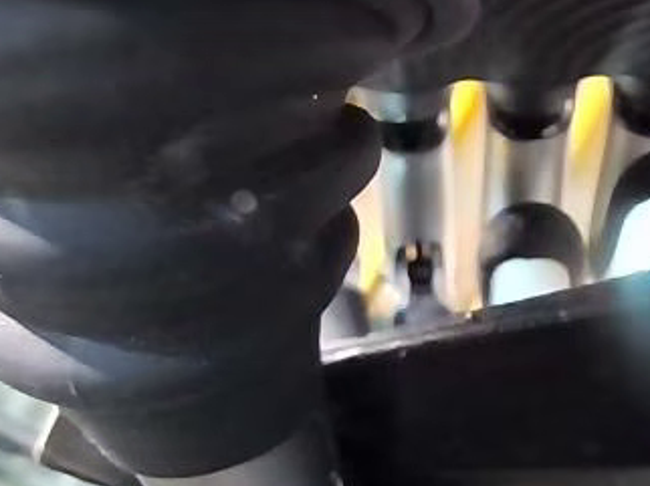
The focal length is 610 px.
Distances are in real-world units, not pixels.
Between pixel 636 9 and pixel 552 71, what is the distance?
1.9cm

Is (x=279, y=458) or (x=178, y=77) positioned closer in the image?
(x=178, y=77)

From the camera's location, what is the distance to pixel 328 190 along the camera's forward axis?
0.218ft

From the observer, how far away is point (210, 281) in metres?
0.06

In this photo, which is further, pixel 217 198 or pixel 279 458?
pixel 279 458

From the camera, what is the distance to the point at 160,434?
7.5cm

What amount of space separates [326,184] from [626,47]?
63mm

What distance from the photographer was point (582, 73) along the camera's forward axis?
0.344ft

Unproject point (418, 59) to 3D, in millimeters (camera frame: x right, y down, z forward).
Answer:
(16, -29, 102)

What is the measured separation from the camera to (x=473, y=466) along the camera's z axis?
0.10m

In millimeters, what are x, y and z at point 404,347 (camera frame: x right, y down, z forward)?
(13, 17, 99)

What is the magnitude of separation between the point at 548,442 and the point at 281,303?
0.181ft

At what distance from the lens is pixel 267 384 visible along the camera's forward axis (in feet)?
0.25

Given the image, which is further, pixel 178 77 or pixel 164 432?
pixel 164 432

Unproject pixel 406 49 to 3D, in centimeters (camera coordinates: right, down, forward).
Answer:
(0.9, -2.0, 6.7)

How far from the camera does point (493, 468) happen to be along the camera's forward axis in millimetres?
101

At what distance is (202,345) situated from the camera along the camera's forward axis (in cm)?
6.8

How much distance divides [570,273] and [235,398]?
0.07m

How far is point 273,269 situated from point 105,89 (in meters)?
0.02

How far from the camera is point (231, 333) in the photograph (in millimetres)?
68

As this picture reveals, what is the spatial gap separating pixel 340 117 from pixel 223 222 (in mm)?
17
